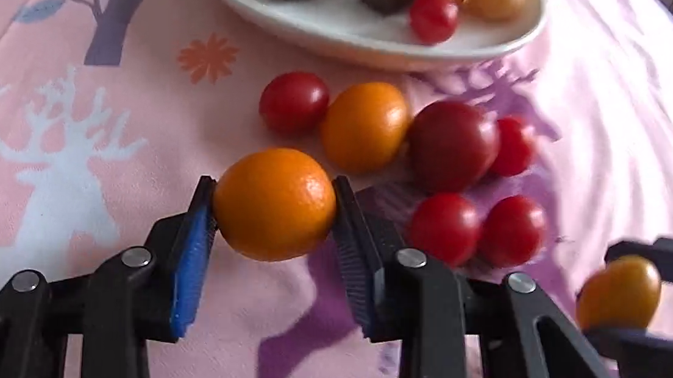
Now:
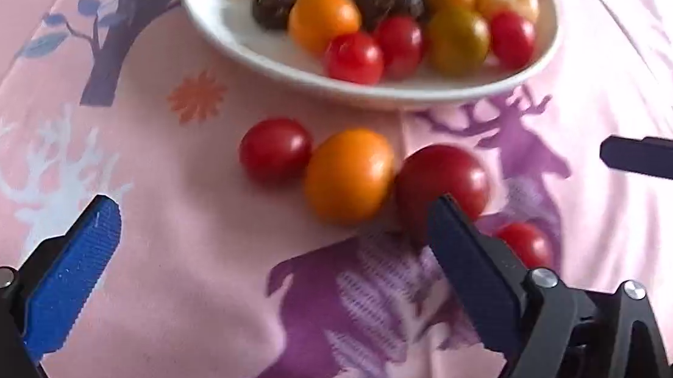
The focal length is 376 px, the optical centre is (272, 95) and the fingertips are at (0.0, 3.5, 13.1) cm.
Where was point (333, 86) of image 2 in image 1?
[350, 42]
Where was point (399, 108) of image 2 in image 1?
[406, 67]
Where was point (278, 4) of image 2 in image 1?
out of view
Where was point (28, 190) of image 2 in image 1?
[30, 150]
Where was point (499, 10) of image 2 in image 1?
out of view
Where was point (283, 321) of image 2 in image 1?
[312, 270]
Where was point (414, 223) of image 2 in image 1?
[427, 173]
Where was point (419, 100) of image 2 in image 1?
[426, 58]
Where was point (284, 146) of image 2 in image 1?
[305, 97]
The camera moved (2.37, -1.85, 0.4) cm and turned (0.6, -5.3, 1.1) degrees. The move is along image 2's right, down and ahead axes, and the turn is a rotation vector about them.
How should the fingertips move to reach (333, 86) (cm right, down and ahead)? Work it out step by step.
Same point in image 1: (350, 42)
Lens distortion: small
Corrected for the turn = (350, 42) rotated by (-0.6, 5.3, -1.1) degrees = (386, 43)
Shift in x = 386 − 333 = 53 px
Pixels from centre = 386 − 272 = 114 px
Depth = (focal length × move right − pixels from centre × move ahead) ÷ shift = (376 × 2.37 − 114 × 0.4) ÷ 53 = (891.12 − 45.6) ÷ 53 = 845.52 ÷ 53 = 16.0 cm
Right of the camera = (x − centre x) × depth ÷ focal length = (333 − 272) × 16.0 ÷ 376 = 2.6 cm
Down from the camera = (y − centre y) × depth ÷ focal length = (86 − 95) × 16.0 ÷ 376 = -0.4 cm
Offset = (right, down, depth) − fingertips = (2.6, -0.4, 16.0) − (0.0, 3.5, 13.1) = (2.6, -3.9, 2.9) cm
Is that point where the fingertips would close? no
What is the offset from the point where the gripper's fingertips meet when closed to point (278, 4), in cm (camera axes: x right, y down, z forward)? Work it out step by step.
Same point in image 1: out of view, so can't triangulate
Depth by eye ≈ 20.7 cm
Right of the camera = (x − centre x) × depth ÷ focal length = (278 − 272) × 20.7 ÷ 376 = 0.3 cm
Down from the camera = (y − centre y) × depth ÷ focal length = (4 − 95) × 20.7 ÷ 376 = -5.0 cm
Offset = (right, down, depth) − fingertips = (0.3, -5.0, 20.7) − (0.0, 3.5, 13.1) = (0.3, -8.5, 7.6) cm
Is that point where the fingertips would close? no
